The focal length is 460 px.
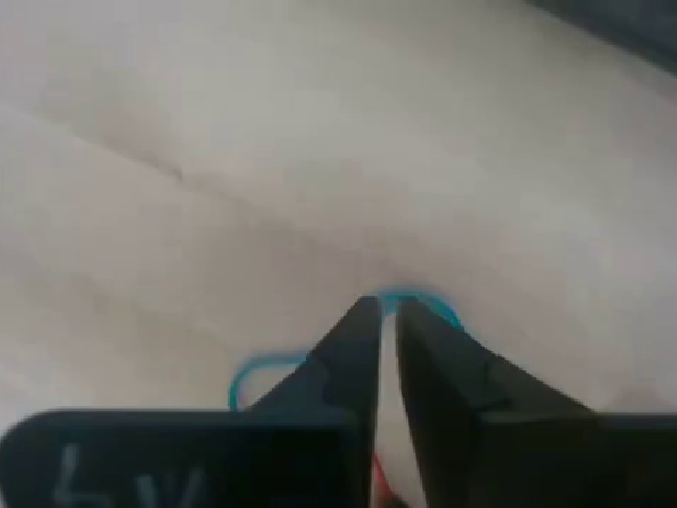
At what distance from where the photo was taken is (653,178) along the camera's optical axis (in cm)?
15.2

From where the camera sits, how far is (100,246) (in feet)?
0.504

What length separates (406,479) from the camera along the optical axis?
0.540ft

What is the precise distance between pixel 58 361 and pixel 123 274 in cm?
3.9

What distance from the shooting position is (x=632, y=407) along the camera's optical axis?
0.532 ft

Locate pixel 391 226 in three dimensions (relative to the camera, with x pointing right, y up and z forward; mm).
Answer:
(18, 9, 154)

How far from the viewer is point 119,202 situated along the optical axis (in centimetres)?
15.2

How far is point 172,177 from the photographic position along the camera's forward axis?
151mm

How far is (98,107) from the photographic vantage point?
148 mm

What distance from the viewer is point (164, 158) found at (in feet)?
0.493

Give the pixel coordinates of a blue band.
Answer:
[258, 374]

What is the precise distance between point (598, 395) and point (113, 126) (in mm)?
190

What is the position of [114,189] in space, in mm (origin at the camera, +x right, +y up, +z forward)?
(-74, 21, 151)

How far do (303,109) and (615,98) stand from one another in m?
0.102

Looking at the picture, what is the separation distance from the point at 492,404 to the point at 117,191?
0.448ft
